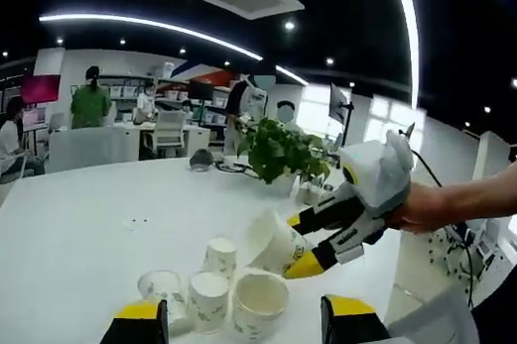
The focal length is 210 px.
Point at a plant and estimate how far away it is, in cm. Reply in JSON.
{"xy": [278, 151], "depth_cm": 76.3}
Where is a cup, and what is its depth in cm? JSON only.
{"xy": [207, 306], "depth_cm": 25.9}
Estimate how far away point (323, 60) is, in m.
3.817
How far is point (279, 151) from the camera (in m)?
0.763
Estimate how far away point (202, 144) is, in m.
3.175
